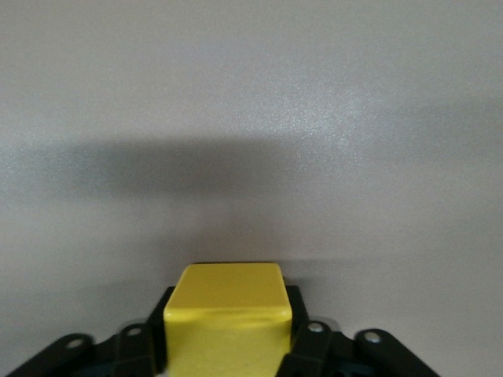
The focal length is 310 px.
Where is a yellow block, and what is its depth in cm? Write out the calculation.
Pixel: (228, 310)
Endpoints: (164, 320), (291, 320)
Apparent span = 291 - 164 = 127 px
Actual span: about 4.8 cm
Depth = focal length * actual span / apparent span = 310 * 4.8 / 127 = 11.7 cm
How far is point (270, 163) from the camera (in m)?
0.152
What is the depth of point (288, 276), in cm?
16.1
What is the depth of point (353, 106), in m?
0.150
